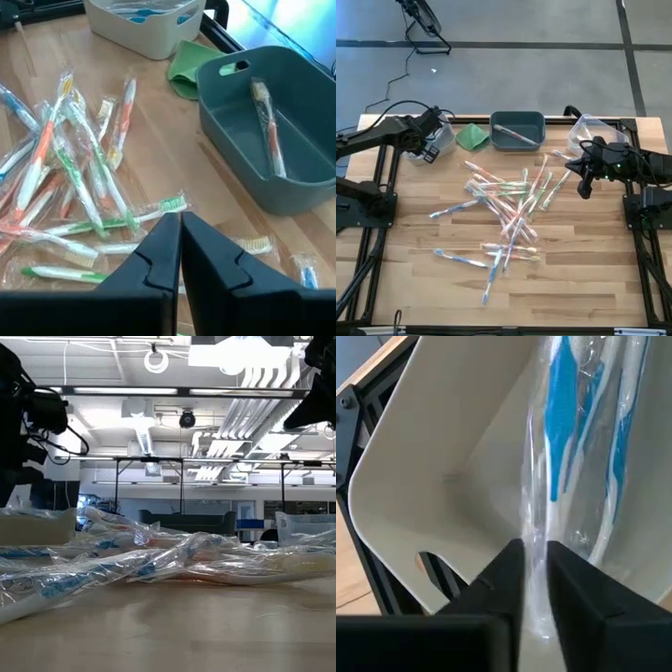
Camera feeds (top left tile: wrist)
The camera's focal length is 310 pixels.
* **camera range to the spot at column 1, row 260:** 29.0 cm
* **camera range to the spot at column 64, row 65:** 50.2 cm
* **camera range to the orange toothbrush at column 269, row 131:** 39.4 cm
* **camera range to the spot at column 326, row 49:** 209.5 cm
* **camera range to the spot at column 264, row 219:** 33.9 cm
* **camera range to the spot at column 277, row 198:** 31.1 cm
